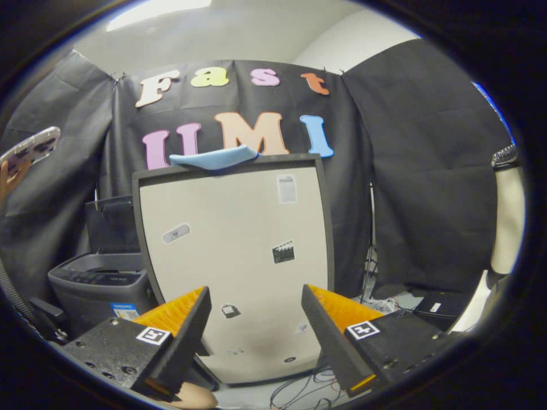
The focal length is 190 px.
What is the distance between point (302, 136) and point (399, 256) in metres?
1.015

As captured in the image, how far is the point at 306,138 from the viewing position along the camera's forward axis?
2.960 ft

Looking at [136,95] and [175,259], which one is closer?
[175,259]

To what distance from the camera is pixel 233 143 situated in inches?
31.06

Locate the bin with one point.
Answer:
(102, 291)

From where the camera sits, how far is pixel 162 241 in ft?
0.847

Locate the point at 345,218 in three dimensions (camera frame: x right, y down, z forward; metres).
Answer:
(0.391, 0.079, 0.956)

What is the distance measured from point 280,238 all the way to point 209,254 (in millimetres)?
123

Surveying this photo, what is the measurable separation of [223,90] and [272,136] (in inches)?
17.06

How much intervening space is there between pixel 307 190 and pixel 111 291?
0.469 meters

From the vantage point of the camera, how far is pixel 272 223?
0.318 m

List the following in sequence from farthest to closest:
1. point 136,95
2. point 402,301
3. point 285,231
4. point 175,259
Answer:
point 402,301
point 136,95
point 285,231
point 175,259

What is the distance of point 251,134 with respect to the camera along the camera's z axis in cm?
81.0

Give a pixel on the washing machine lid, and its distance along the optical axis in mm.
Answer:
[235, 256], 291 mm

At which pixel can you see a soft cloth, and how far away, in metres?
(216, 158), 0.276 metres

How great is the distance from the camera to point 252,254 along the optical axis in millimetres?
300

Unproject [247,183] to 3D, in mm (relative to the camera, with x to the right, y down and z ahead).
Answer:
(-44, -42, 310)

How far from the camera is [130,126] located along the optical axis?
67.1 cm

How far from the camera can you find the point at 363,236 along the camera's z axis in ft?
3.352

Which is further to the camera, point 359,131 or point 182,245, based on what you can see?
point 359,131
